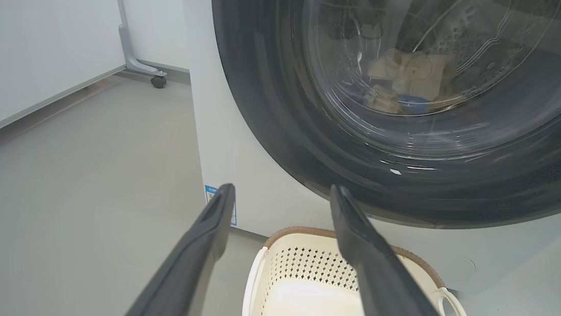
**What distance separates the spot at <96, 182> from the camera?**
Around 26.6 inches

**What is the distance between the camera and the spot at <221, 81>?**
Around 13.2 inches

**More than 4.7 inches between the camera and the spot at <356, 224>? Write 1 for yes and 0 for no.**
0

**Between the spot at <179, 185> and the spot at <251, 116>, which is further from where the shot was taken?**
The spot at <179, 185>

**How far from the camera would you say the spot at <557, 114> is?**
Around 10.3 inches

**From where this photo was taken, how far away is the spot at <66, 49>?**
Around 34.2 inches

